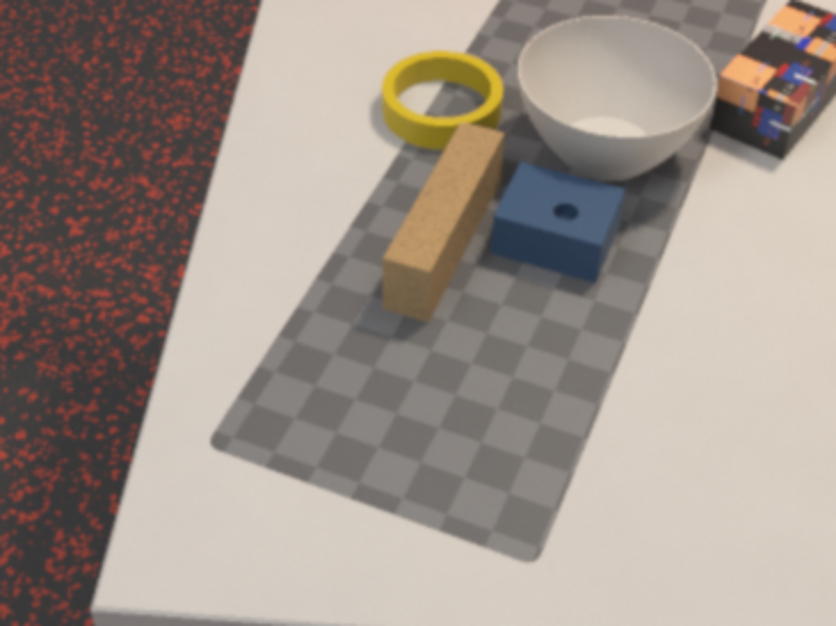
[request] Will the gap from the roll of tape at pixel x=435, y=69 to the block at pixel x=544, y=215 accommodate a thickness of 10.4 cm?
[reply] no
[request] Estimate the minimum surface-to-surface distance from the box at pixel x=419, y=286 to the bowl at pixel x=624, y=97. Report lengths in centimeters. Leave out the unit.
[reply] 2.4
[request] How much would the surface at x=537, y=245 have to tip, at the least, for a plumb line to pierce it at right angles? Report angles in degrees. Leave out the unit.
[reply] 90
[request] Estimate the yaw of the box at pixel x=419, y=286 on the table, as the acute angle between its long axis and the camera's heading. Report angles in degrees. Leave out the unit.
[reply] 20
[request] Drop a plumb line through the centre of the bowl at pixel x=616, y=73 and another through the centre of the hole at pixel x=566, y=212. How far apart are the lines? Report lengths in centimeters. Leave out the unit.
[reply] 11.6
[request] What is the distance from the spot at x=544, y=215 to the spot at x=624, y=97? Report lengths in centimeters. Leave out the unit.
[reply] 17.3
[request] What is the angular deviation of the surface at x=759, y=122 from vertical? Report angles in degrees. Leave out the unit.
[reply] 0
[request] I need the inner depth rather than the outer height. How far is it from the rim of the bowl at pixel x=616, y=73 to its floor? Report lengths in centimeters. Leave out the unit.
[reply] 7.1
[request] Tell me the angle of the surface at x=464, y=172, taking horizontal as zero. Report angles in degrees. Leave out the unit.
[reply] 1
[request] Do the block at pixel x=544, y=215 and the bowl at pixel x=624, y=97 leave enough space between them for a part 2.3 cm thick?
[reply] no
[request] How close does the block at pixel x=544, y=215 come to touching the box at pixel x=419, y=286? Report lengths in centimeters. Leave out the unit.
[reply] 1.7
